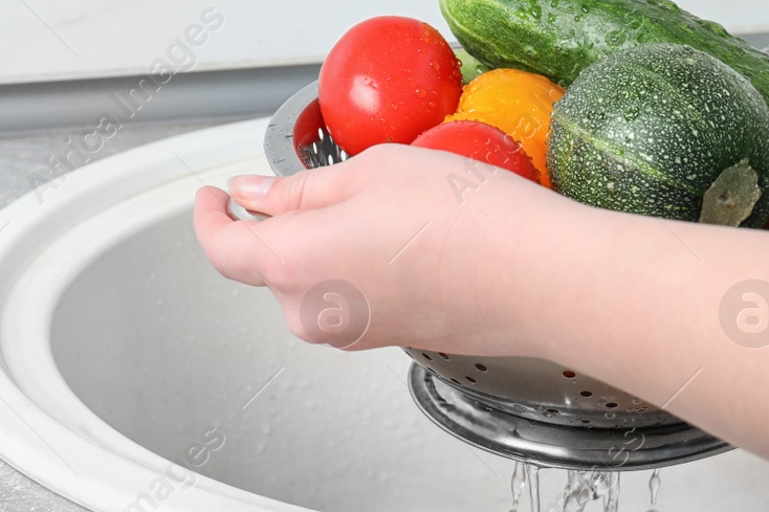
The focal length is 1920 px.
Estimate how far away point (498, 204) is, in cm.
62.1
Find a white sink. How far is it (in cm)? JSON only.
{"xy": [346, 431], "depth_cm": 94.6}
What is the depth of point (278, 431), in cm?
93.0
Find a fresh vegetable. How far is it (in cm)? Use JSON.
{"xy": [633, 18], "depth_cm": 79.2}
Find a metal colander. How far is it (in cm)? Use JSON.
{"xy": [597, 406], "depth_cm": 72.1}
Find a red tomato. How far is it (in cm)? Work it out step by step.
Position in the image: (388, 83)
Opposite edges: (324, 119), (449, 48)
Size in the image = sqrt((449 - 324)^2 + (119 - 48)^2) = 144 px
Real size ≈ 6.0 cm
Depth = focal length * real size / size in the image = 1920 * 6.0 / 144 = 80.0 cm
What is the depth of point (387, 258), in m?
0.631
